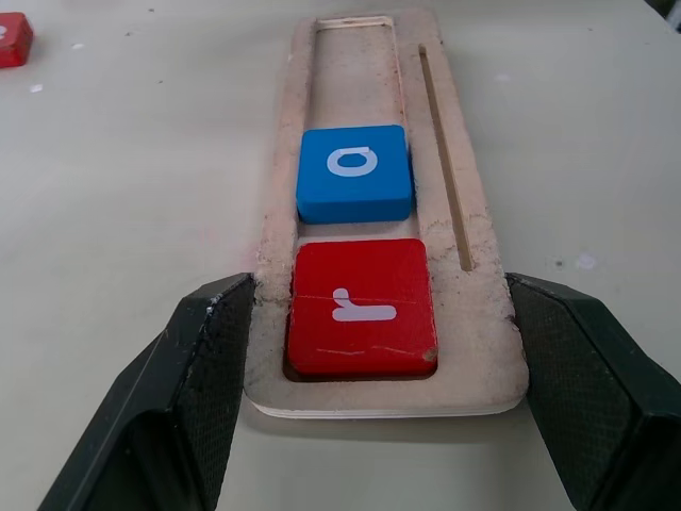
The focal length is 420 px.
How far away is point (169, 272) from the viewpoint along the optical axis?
108mm

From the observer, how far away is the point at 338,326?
0.090m

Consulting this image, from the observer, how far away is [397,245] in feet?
0.330

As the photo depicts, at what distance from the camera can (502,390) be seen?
83 mm

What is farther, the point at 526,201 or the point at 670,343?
the point at 526,201

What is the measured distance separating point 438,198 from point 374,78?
7.0cm

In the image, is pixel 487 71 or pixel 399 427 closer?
pixel 399 427

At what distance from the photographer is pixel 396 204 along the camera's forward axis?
0.113 meters

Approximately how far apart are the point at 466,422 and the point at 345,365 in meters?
0.028

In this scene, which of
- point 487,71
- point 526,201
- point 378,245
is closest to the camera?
point 378,245

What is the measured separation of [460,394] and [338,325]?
28 millimetres

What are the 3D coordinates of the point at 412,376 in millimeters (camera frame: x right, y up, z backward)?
(15, -24, -87)

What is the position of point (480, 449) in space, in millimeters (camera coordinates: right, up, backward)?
(28, -37, -83)

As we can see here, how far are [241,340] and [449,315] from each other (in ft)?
0.151

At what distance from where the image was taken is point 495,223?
4.66 inches

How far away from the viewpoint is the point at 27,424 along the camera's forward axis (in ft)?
0.282

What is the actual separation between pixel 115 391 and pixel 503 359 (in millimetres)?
71

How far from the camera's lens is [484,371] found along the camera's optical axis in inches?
3.36

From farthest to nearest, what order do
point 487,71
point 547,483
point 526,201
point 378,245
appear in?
point 487,71
point 526,201
point 378,245
point 547,483

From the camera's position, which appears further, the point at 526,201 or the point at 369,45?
the point at 369,45

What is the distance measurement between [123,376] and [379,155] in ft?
0.283

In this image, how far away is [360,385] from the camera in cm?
8.6

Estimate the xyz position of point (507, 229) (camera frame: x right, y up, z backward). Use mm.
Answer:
(47, 9, -117)
